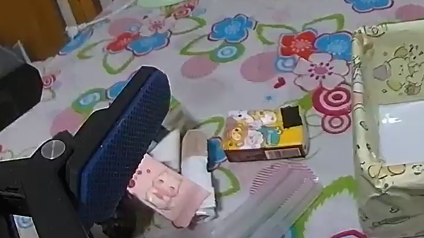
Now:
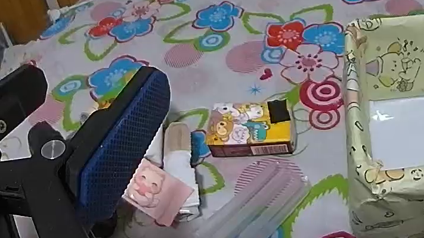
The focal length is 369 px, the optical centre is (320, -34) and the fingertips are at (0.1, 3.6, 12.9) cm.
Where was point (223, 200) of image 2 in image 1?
[238, 202]
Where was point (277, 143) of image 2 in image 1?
[289, 147]
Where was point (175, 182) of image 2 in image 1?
[191, 185]
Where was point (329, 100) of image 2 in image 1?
[340, 105]
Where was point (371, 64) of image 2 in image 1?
[379, 69]
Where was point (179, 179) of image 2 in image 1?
[195, 182]
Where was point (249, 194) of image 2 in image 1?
[263, 195]
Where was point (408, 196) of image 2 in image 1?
[410, 190]
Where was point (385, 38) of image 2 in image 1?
[391, 44]
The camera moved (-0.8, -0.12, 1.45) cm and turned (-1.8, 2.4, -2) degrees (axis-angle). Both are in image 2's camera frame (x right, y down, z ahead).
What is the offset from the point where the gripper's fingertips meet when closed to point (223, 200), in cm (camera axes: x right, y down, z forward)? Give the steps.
Same point in image 1: (238, 202)
Lens distortion: noticeable, but triangulation still works here
With the camera's turn undone = (238, 202) rotated by (1.8, -2.4, 2) degrees = (215, 185)
Shift in y = 185 - 200 = -15 px
Pixels from centre = 185 - (-34) = 219 px
Depth = (focal length * move down - pixels from centre * move ahead) / shift = (369 * (-0.12) - 219 * 1.45) / (-15) = (-44.28 - 317.55) / (-15) = -361.83 / (-15) = 24.1 cm
Right of the camera ~ -7.7 cm
Down from the camera ~ 18.6 cm
From the fingertips = (right, down, depth) - fingertips = (-7.7, 18.6, 24.1) - (0.1, 3.6, 12.9) = (-7.8, 15.0, 11.2) cm
Between the fingers? no
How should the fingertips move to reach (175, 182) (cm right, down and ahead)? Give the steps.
Same point in image 1: (191, 185)
Lens distortion: noticeable, but triangulation still works here
With the camera's turn undone = (191, 185) rotated by (1.8, -2.4, 2) degrees = (168, 168)
Shift in y = 168 - 182 = -14 px
Pixels from centre = 168 - (-34) = 202 px
Depth = (focal length * move down - pixels from centre * move ahead) / shift = (369 * (-0.12) - 202 * 1.45) / (-14) = (-44.28 - 292.9) / (-14) = -337.18 / (-14) = 24.1 cm
Right of the camera ~ -11.7 cm
Down from the camera ~ 17.3 cm
From the fingertips = (right, down, depth) - fingertips = (-11.7, 17.3, 24.1) - (0.1, 3.6, 12.9) = (-11.8, 13.7, 11.2) cm
Between the fingers? no
